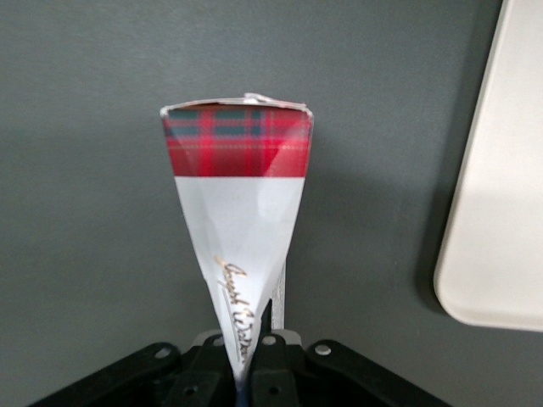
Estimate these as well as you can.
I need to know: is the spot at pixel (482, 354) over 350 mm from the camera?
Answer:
No
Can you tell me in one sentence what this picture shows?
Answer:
A black gripper is at a white package with a red tartan band and gold script lettering, above a grey surface with a pale, rounded-corner object at the right.
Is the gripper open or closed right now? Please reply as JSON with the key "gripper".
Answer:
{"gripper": "closed"}
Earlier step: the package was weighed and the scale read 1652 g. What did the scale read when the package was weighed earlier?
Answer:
1652 g
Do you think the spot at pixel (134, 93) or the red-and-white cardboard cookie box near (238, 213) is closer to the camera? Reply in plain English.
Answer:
The nearer one is the red-and-white cardboard cookie box near (238, 213).
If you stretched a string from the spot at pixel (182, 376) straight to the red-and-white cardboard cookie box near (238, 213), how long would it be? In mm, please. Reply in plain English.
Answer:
They're about 48 mm apart.
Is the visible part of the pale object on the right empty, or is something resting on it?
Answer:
Empty
